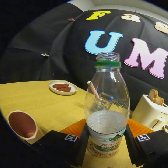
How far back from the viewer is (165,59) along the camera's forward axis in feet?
0.987

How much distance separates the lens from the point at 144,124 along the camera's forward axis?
0.500 ft

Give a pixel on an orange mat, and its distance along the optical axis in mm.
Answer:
[140,128], 66 mm

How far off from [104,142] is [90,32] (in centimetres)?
91.2

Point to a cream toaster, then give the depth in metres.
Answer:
(151, 113), 0.143 metres

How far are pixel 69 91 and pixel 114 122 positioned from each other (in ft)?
1.497

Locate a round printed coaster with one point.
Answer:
(102, 155)

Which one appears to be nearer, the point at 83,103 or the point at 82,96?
the point at 83,103

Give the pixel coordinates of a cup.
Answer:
(22, 124)

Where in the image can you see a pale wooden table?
[49,107]

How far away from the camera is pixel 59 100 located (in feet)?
1.270

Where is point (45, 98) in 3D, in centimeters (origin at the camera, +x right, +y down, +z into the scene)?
(-21.6, 8.0, 36.9)

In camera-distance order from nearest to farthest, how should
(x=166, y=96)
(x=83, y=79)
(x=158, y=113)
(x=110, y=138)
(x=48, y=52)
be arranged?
(x=110, y=138), (x=158, y=113), (x=166, y=96), (x=83, y=79), (x=48, y=52)

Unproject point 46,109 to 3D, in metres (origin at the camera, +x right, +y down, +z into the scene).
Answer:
(-0.171, 0.116, 0.284)

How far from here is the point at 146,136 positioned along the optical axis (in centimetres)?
4.1

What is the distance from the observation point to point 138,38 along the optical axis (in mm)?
406

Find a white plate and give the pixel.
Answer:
[63,87]

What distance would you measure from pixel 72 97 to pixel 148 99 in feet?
1.300

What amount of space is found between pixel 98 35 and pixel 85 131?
790 mm

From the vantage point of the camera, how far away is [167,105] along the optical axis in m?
0.303

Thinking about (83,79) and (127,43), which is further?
(83,79)

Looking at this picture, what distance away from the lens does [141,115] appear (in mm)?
190

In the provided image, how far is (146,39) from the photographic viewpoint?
368mm
